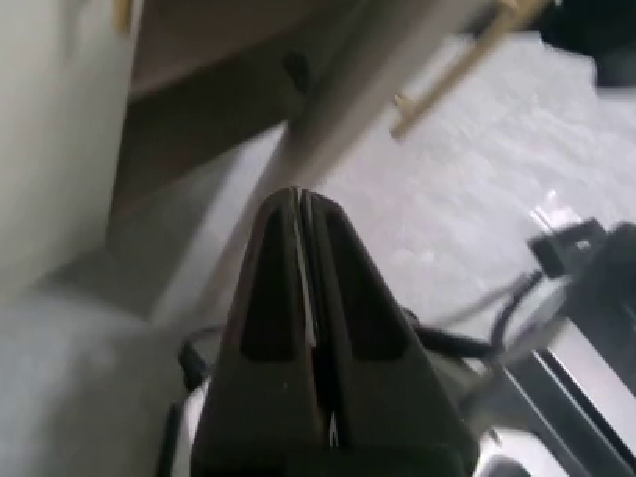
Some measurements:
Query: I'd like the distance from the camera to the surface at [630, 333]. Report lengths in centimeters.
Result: about 56.7 centimetres
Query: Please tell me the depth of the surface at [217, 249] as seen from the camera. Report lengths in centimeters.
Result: about 86.3 centimetres
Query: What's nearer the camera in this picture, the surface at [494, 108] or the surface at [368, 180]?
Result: the surface at [368, 180]
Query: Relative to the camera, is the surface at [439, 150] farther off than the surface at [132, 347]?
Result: yes
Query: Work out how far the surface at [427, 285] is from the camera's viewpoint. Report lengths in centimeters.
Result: about 113.0 centimetres
